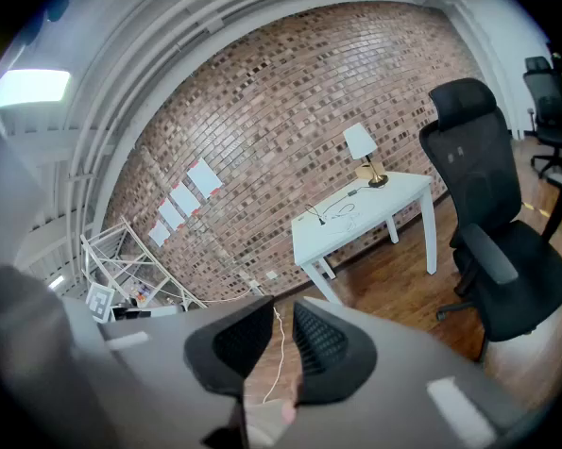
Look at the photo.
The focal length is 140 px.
1. Compute the depth of the lamp located at (362, 146) in camera coordinates.
659 mm.
2. As seen in the photo, which lies farther from the camera: the surface at (409, 232) or the surface at (229, 125)?
The surface at (409, 232).
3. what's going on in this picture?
a tilted wrist-camera view of a room with a brick wall, a white table, a black office chair and a wooden floor, with dark gripper fingers in front.
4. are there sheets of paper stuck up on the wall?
yes, a few white sheets are stuck up on the wall.
5. Taking depth into account, what's the distance between the lamp located at (362, 146) and the surface at (409, 232)?
1067 mm.
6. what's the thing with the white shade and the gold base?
a table lamp
7. Depth of the surface at (210, 228) from the viewer?
1274 mm.
